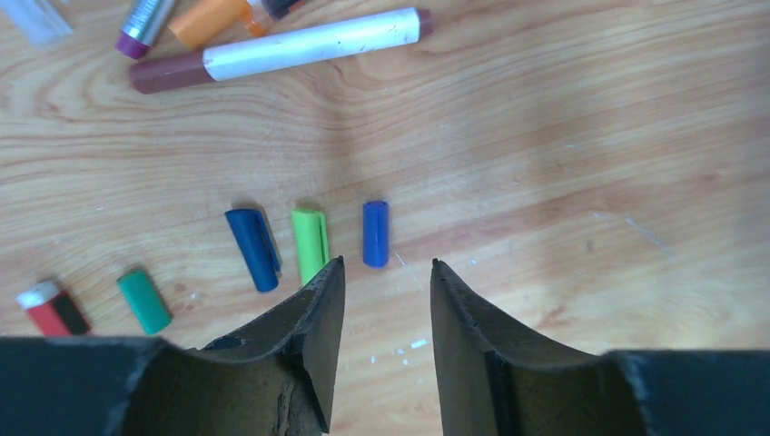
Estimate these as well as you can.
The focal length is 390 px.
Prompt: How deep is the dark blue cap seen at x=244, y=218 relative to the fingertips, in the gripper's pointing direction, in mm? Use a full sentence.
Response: Along the tool axis, the dark blue cap seen at x=244, y=218 sits beyond the tool tip by 30 mm.

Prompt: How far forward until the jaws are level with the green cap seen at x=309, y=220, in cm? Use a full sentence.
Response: The gripper's remaining advance to be level with the green cap seen at x=309, y=220 is 3.1 cm.

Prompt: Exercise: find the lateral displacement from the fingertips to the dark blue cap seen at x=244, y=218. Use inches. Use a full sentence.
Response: Compared with the fingertips, the dark blue cap seen at x=244, y=218 sits off to the side by 2.5 in left.

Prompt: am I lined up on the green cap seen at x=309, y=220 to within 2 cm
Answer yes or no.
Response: No.

